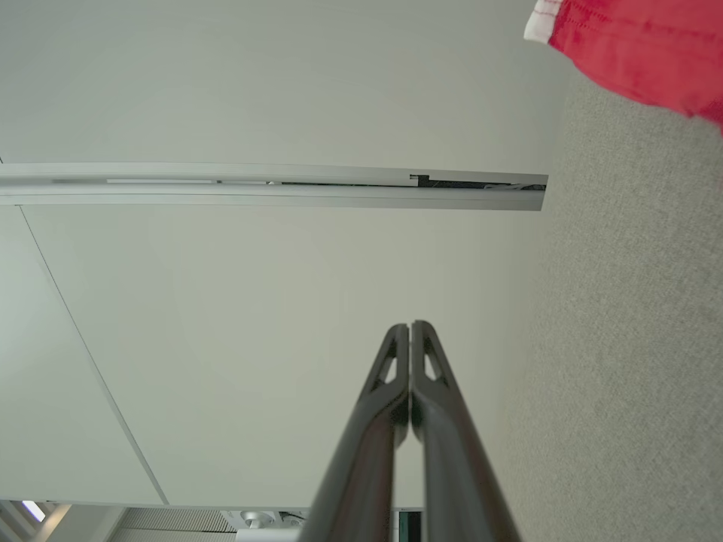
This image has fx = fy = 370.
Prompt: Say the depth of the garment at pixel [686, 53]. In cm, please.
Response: The garment at pixel [686, 53] sits 8.8 cm from the camera.

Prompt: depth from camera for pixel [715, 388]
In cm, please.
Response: The distance from the camera to pixel [715, 388] is 13.4 cm.

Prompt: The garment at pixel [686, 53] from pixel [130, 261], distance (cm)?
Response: From the garment at pixel [686, 53] to pixel [130, 261] it is 90.5 cm.

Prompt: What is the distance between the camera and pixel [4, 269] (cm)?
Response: Pixel [4, 269] has a depth from the camera of 84.1 cm.

